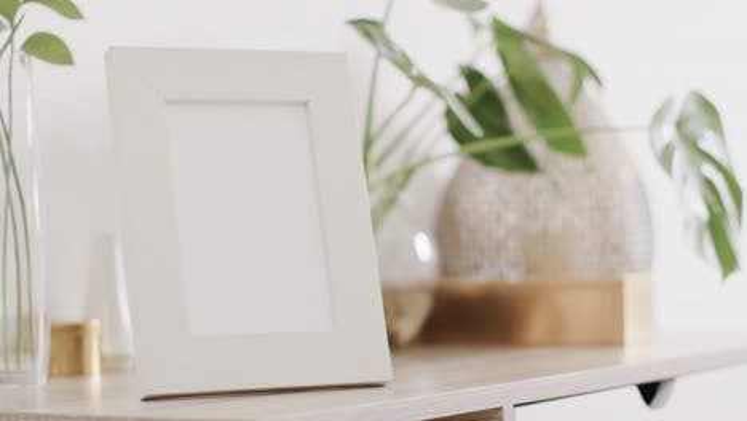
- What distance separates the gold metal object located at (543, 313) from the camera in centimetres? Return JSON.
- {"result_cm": 173}
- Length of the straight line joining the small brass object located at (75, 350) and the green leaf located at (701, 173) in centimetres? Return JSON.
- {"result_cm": 51}
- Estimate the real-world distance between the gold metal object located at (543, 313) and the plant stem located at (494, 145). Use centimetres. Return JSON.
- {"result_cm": 15}
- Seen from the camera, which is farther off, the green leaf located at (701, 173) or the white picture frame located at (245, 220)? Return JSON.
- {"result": "green leaf"}
